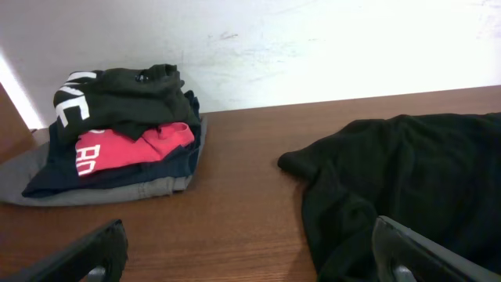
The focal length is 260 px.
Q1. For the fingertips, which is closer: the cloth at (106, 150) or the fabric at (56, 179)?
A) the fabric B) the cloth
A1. B)

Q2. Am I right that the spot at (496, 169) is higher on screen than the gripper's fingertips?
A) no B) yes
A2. B)

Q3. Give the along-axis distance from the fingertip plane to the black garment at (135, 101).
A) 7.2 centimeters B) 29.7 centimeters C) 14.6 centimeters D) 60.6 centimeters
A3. B)

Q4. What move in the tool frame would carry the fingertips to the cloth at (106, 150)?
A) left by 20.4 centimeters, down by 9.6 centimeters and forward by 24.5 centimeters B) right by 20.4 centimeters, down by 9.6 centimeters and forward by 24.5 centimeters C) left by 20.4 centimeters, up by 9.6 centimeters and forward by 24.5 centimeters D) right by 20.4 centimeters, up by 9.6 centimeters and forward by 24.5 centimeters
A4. A)

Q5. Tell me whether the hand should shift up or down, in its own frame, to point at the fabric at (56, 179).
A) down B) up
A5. A)

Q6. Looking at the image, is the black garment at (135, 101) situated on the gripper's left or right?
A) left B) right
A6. A)

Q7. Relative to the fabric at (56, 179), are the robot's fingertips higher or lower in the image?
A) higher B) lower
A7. B)

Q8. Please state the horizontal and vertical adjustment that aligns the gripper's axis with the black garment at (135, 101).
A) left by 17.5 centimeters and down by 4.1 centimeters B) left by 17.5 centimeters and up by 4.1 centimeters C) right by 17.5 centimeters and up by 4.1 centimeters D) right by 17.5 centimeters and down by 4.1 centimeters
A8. A)

